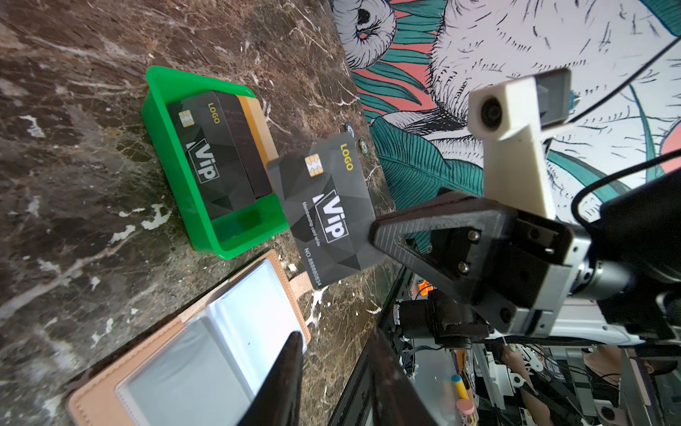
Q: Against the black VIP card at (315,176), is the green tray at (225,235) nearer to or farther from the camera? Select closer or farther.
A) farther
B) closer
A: A) farther
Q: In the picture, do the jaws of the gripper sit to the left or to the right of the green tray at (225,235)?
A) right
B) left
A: A) right
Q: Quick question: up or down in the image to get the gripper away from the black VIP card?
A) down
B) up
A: A) down
